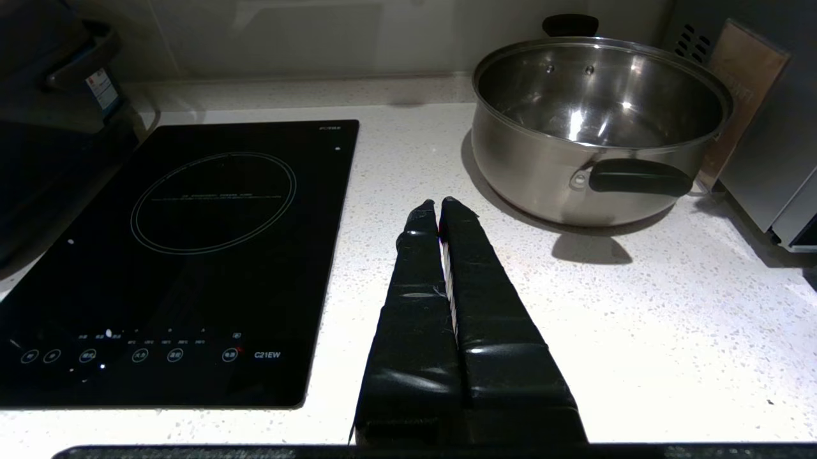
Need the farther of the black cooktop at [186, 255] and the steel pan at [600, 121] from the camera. The steel pan
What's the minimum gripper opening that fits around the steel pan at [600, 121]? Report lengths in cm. 19.1cm
